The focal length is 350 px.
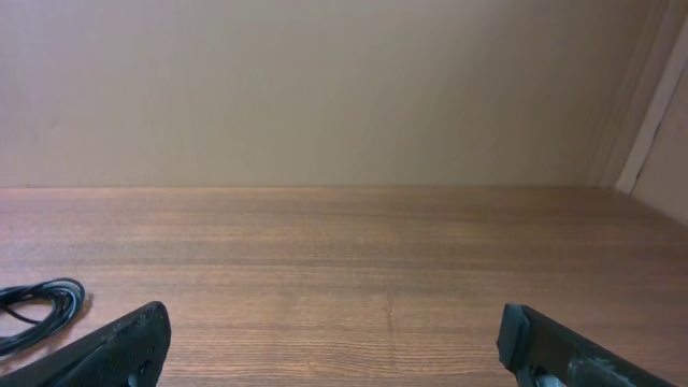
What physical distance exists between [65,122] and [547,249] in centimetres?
75.8

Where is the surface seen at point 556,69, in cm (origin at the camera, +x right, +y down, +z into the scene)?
(34.6, -19.8, 55.5)

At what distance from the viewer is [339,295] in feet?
1.226

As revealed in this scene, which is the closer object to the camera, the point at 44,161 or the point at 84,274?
the point at 84,274

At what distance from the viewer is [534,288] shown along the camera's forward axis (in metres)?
0.385

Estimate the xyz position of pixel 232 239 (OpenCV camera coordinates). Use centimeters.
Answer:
(-14.6, 6.3, 47.0)

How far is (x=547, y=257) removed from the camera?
1.437 ft

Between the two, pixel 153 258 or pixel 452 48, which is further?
pixel 452 48

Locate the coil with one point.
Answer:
[43,301]

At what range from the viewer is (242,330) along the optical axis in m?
0.328

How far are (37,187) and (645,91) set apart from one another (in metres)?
1.061

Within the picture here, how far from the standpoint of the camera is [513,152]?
2.007 ft

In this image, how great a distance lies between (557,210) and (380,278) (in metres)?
0.346

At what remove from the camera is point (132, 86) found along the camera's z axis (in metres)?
0.548

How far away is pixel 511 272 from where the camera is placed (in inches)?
16.16

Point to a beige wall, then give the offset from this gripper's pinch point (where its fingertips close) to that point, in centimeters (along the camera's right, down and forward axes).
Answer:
[321, 97], offset (-3.0, -18.9, 46.9)

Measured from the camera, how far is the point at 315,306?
1.176 ft

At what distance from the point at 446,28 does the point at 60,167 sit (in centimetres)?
68.4

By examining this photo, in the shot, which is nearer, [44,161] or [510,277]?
[510,277]
